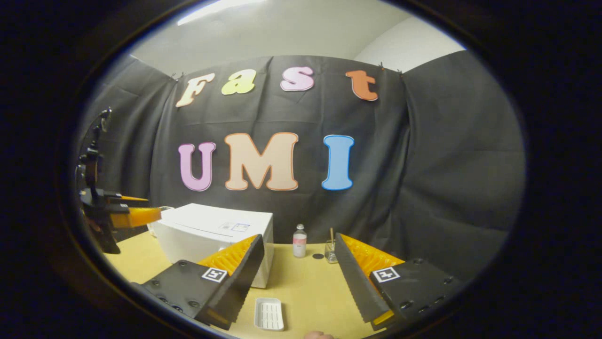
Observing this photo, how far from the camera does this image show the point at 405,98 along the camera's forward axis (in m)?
0.744

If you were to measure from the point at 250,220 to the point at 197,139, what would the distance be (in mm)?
633

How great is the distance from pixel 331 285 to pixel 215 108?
1171mm

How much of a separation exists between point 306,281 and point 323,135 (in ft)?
2.577

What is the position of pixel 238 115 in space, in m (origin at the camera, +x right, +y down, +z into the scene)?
(-0.357, -0.366, 0.741)

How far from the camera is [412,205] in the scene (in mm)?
664

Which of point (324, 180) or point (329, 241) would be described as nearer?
point (329, 241)

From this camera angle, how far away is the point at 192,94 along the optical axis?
0.720m

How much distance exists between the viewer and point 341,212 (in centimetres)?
78.3

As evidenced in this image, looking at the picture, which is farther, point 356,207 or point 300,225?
point 356,207

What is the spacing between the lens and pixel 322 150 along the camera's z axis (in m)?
0.781

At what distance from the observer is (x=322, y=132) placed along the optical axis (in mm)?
781

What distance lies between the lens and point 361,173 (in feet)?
2.600

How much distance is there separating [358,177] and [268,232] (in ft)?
1.869

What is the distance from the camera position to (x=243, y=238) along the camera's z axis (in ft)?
1.195

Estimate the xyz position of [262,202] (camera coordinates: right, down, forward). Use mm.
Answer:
(-205, 175, 752)

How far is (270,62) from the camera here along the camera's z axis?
776 millimetres

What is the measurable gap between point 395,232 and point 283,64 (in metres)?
1.473

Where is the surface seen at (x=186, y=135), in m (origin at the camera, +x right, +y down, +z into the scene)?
(-0.717, -0.267, 0.715)

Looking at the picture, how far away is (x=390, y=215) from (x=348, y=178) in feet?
1.367

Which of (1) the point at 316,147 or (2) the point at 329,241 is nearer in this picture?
(2) the point at 329,241
